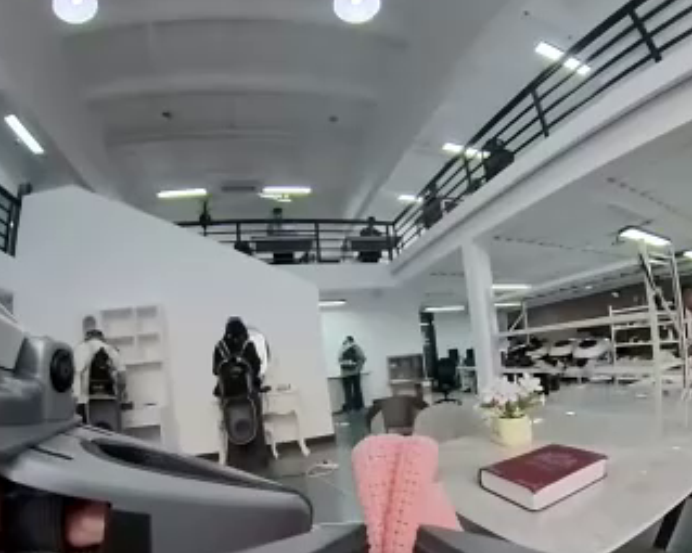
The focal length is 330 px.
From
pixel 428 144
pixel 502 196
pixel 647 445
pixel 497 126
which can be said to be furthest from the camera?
pixel 428 144

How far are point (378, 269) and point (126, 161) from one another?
5004mm

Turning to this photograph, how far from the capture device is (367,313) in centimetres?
606.1

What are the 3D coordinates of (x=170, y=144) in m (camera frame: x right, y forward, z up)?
(-2.950, 5.391, 2.318)

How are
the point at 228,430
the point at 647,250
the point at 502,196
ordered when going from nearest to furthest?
the point at 647,250, the point at 228,430, the point at 502,196

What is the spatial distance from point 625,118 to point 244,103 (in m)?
4.753

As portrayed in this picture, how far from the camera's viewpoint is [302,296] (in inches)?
166.97

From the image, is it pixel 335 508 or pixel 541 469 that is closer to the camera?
pixel 541 469

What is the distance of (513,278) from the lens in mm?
5553

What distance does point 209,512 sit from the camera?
83mm

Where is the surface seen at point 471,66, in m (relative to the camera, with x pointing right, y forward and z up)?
(1.405, 3.656, 2.620)

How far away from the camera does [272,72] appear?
442.2cm

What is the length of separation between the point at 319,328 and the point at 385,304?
2.318 meters

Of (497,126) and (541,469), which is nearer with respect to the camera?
(541,469)

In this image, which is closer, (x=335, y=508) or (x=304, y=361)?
(x=335, y=508)

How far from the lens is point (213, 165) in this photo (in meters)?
5.896

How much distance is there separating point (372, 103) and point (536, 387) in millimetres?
4995

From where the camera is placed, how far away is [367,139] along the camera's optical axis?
544.8 cm

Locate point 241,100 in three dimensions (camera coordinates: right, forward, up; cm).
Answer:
(-155.6, 481.8, 264.0)

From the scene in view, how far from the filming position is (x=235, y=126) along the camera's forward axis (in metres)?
5.234

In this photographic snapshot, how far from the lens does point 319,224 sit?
6.237m

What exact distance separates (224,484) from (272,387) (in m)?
3.894

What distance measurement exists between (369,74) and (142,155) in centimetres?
401.2
